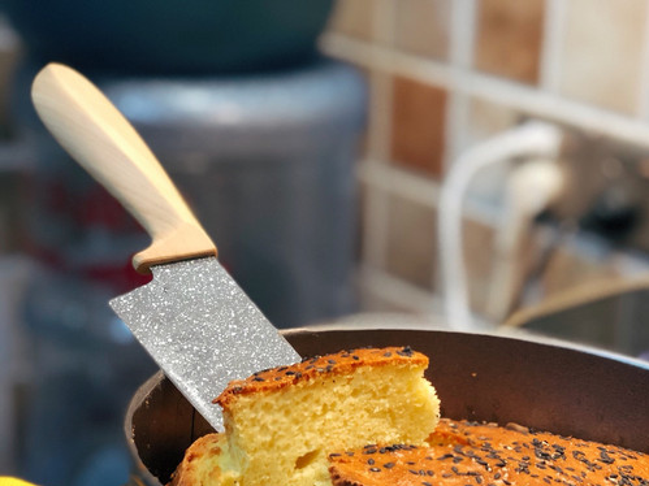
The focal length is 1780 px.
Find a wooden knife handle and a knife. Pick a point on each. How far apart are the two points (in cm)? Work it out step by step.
Wooden knife handle: pixel (120, 163), depth ≈ 71.7 cm
Knife: pixel (174, 256), depth ≈ 68.7 cm
Difference in the image plane ≈ 4.8 cm
Depth difference = 71.7 - 68.7 = 3.0 cm
Total distance = √(difference in the image plane² + depth difference²) = √(4.8² + 3.0²) = 5.7 cm
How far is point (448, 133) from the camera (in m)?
1.423
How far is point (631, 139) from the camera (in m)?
1.242
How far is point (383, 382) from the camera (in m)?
0.665
